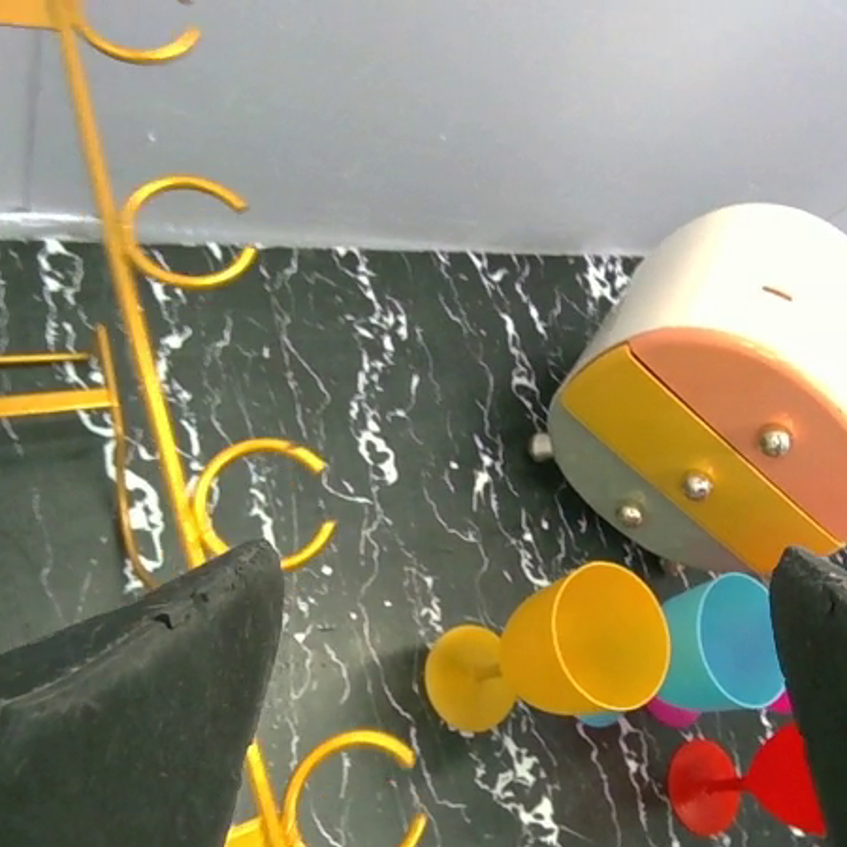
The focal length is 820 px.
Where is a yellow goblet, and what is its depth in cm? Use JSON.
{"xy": [582, 612], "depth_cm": 51.7}
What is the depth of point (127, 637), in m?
0.096
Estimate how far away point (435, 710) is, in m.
0.563
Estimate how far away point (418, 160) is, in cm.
60.9
